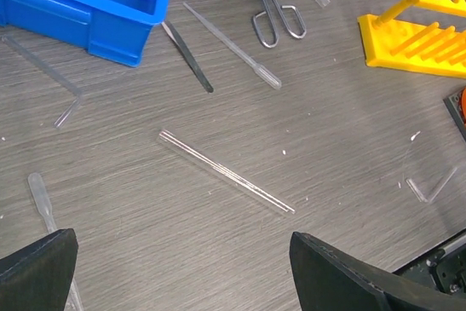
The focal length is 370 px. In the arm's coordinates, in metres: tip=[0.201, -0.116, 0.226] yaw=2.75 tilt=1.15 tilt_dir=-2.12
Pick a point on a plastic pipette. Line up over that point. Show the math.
Plastic pipette: at (259, 68)
Going straight down, the gripper lands at: (107, 263)
Gap right in the picture ≈ 0.170 m
Gap up in the picture ≈ 0.239 m
Picture right, in the arm's axes = (cos(yaw), sin(yaw)) = (cos(2.75), sin(2.75)) = (-0.924, 0.382)
Picture up, in the arm's axes = (-sin(yaw), cos(yaw)) = (-0.382, -0.924)
Move = gap right * picture right + gap up * picture up = 0.170 * (-0.924, 0.382) + 0.239 * (-0.382, -0.924) = (-0.248, -0.156) m
Target = tip + move = (0.201, -0.116) + (-0.248, -0.156) = (-0.047, -0.272) m
Distance to move = sqrt((-0.248)^2 + (-0.156)^2) = 0.293 m
Lined up before the move (within 0.02 m)? 0.293 >= 0.02, so no
